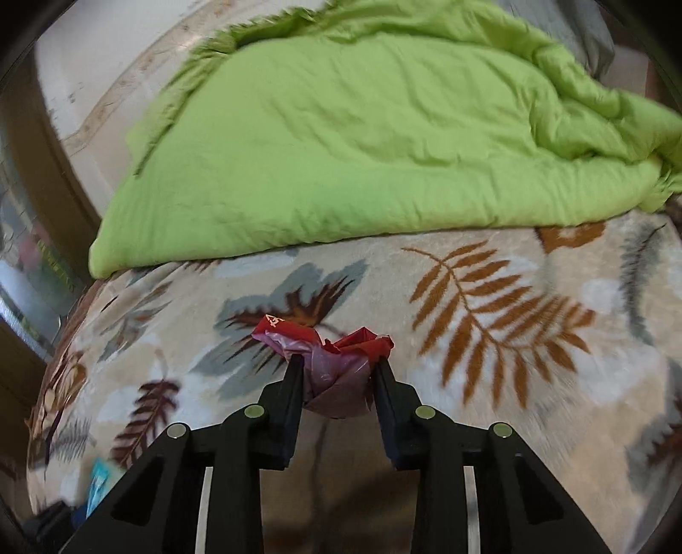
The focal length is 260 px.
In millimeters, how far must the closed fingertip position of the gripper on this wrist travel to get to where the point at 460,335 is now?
87

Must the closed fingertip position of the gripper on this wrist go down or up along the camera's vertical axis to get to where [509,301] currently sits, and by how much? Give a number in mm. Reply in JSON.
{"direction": "up", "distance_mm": 32}

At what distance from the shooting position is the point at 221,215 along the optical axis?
0.290 m

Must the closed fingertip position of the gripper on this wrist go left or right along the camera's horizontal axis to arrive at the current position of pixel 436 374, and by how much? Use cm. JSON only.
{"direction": "right", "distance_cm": 6.0}

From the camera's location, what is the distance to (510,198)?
0.197 metres

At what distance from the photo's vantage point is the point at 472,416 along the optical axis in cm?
12.0

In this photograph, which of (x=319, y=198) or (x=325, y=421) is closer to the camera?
(x=325, y=421)

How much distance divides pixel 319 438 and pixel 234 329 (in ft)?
0.443

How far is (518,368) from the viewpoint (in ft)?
0.407

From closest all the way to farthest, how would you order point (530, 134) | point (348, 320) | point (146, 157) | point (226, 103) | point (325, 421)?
point (325, 421) → point (348, 320) → point (530, 134) → point (226, 103) → point (146, 157)

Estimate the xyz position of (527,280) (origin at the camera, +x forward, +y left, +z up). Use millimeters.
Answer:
(165, -150, 11)

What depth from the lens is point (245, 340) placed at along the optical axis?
0.212 metres

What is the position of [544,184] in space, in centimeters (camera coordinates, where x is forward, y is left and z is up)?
(18.7, -21.4, 11.4)

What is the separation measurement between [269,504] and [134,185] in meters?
0.509

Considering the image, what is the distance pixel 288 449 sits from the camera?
2.68 inches

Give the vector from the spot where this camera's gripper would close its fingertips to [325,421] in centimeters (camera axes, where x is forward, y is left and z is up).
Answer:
(1.0, 0.7, -3.7)

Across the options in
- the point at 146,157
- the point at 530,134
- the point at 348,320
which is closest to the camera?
the point at 348,320

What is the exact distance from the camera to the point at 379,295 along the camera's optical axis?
0.203 meters

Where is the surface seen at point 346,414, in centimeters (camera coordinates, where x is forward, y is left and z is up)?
(11.3, -0.5, -5.5)

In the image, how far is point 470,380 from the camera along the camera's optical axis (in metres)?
0.136

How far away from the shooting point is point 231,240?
0.969ft

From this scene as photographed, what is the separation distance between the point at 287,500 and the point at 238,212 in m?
0.285

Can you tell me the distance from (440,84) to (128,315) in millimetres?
544

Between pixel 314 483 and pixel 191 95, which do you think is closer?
pixel 314 483

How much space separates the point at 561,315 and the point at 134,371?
0.369 meters

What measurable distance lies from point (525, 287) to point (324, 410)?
0.169 m
